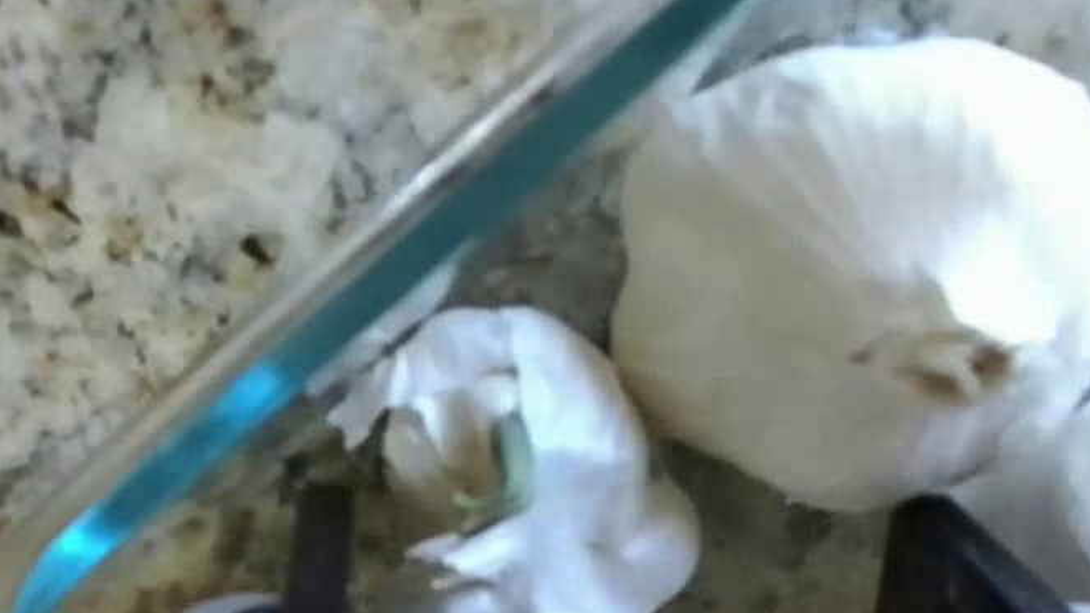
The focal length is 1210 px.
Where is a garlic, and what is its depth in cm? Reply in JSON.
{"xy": [882, 291], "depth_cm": 13.2}
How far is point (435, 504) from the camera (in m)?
0.156
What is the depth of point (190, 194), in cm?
17.7
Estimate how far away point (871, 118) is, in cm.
13.3
